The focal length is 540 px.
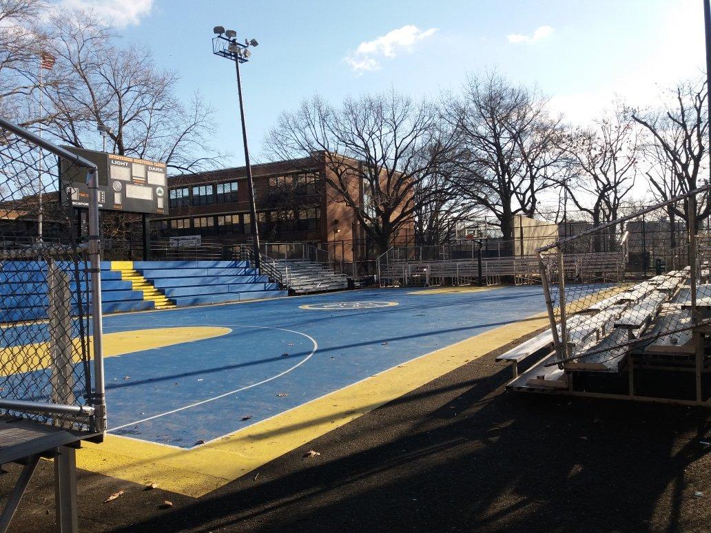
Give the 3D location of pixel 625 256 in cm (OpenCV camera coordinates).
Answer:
(1131, -42, 2247)

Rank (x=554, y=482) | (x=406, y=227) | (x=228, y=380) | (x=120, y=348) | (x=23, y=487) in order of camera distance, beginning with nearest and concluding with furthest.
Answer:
(x=23, y=487) → (x=554, y=482) → (x=228, y=380) → (x=120, y=348) → (x=406, y=227)

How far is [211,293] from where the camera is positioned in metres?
24.9

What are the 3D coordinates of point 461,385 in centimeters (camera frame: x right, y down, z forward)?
(136, 151, 684)

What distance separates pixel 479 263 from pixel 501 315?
1625cm

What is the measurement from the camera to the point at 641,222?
31.4 metres

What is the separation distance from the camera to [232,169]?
50750 mm

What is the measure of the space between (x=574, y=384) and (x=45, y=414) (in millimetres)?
5570

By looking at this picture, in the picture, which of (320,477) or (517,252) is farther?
(517,252)

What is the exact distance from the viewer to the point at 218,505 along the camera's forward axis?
12.3 ft

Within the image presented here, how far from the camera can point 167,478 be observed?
4.28 m

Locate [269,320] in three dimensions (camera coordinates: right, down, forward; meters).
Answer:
(-2.48, 1.55, 15.42)

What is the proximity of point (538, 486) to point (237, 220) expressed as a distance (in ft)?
160

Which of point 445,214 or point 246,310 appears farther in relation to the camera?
point 445,214

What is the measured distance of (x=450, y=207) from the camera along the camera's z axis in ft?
150

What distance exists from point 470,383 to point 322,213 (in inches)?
1561

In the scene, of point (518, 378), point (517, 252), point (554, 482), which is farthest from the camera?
point (517, 252)

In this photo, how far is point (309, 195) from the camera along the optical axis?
45.1 m

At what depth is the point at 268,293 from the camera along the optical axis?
88.8 feet

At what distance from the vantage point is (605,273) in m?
25.8

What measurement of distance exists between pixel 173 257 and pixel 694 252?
38.3 meters

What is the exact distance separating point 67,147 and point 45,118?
742 cm

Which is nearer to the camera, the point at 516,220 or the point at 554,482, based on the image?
the point at 554,482
